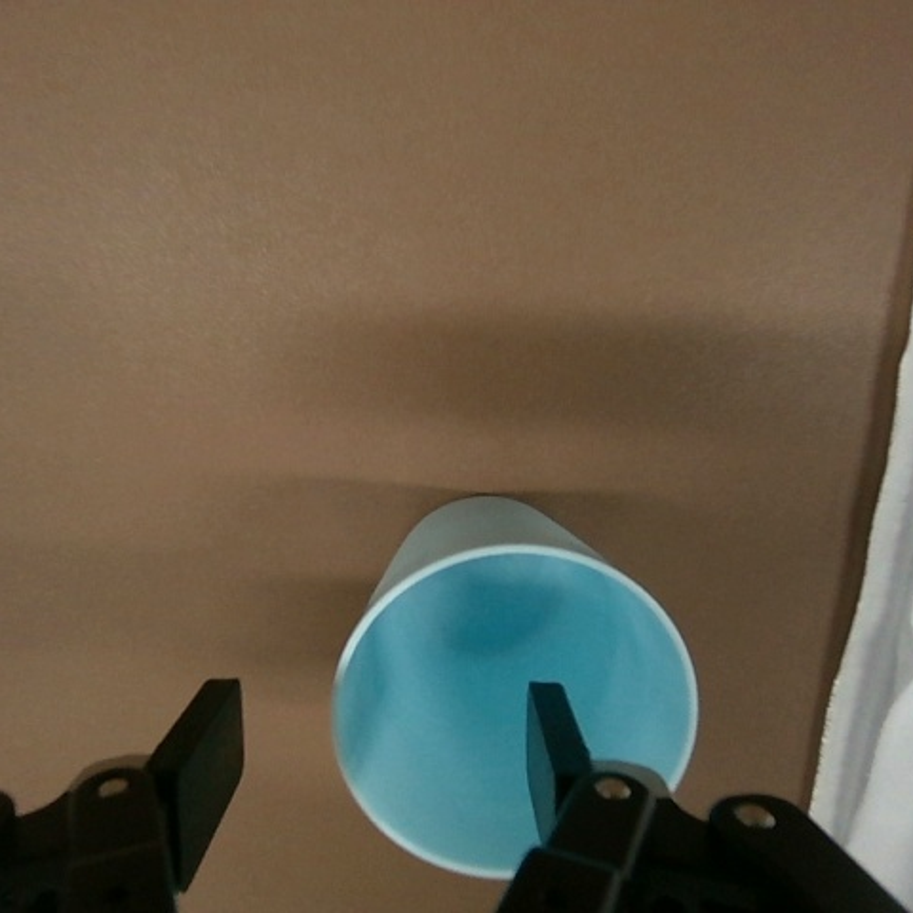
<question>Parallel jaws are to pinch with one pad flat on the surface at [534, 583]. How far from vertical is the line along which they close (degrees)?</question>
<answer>approx. 7°</answer>
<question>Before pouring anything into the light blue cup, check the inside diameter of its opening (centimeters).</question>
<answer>approx. 7 cm</answer>
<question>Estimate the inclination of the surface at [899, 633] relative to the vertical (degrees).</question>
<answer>approx. 87°</answer>
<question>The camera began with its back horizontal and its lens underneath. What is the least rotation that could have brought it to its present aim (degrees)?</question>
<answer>approx. 10°</answer>
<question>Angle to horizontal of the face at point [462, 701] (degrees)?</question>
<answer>approx. 84°</answer>
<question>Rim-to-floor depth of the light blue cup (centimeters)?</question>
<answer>approx. 9 cm</answer>
